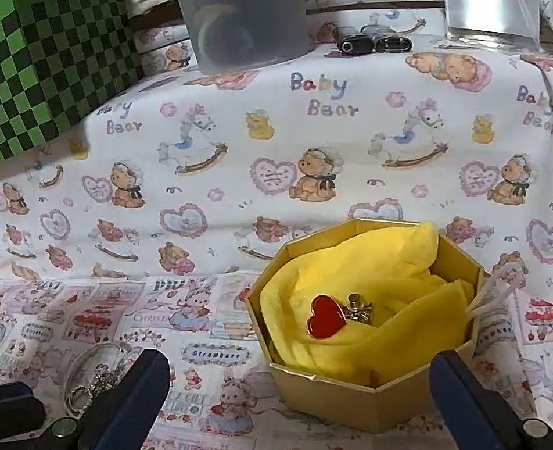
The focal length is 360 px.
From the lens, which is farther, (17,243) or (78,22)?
(17,243)

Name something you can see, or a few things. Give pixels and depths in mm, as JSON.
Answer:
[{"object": "red heart charm", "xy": [328, 315], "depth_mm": 192}, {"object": "green checkered box", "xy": [28, 67], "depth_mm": 165}, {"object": "gold octagonal box", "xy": [359, 395], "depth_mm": 129}]

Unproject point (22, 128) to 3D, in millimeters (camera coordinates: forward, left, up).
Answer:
(193, 174, 69)

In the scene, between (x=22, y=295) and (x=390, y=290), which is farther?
(x=22, y=295)

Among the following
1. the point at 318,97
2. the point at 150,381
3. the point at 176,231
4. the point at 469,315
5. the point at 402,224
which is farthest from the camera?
the point at 176,231

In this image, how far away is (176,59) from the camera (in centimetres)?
28.9

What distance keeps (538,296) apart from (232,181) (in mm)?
235

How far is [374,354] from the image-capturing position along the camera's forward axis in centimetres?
14.4

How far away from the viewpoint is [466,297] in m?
0.15

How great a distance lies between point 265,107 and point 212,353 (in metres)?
0.15

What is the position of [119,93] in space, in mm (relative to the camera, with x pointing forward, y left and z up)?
(254, 127, 107)

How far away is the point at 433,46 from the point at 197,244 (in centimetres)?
21.4

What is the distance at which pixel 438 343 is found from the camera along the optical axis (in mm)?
139

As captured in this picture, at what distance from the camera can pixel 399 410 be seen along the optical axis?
137 millimetres

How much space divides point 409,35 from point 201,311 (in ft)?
0.84

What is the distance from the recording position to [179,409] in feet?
0.59

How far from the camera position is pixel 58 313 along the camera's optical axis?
26.5 cm

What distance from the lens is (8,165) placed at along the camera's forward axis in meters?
0.24
